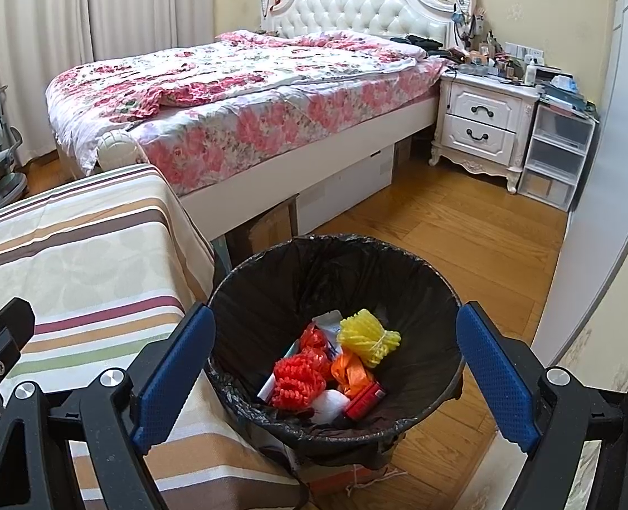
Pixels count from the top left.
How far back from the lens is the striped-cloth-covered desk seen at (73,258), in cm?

29.9 cm.

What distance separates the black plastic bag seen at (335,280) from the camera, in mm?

453 mm.

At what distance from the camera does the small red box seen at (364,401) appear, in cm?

34.5 cm.

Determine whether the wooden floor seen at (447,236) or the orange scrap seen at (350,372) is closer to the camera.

The orange scrap.

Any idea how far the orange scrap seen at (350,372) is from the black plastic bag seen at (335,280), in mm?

129 mm.

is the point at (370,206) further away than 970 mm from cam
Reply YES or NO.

YES.

